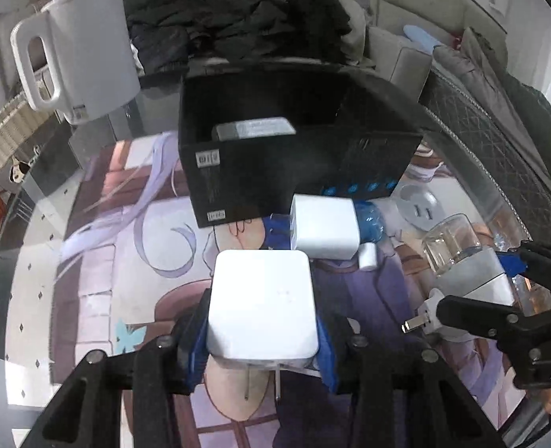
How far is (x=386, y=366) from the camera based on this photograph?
62mm

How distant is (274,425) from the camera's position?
0.337 feet

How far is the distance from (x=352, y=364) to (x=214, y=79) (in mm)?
227

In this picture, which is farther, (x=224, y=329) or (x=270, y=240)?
(x=270, y=240)

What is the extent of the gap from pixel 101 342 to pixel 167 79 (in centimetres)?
44.1

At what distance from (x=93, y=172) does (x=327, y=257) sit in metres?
0.245

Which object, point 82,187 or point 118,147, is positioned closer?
point 82,187

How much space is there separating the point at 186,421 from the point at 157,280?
3.72 inches

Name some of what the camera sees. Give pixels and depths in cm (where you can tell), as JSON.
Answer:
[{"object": "wicker basket", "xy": [6, 134]}, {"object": "white kettle", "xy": [86, 51]}, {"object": "open black box", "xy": [288, 154], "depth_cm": 13.9}, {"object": "white square power adapter", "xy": [262, 305], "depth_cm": 9.9}]

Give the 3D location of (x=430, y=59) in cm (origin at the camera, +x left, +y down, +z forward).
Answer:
(-61.0, -63.8, 63.6)

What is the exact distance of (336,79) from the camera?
218mm

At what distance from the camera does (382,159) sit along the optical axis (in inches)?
6.57

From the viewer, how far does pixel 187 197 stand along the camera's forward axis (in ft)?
0.627

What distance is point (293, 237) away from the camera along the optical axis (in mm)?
161

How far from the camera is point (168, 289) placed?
0.145 metres

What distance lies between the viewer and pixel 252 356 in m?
0.085

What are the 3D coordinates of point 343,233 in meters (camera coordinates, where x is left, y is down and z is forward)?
(-0.043, 0.006, 0.151)

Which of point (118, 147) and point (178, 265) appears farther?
point (118, 147)
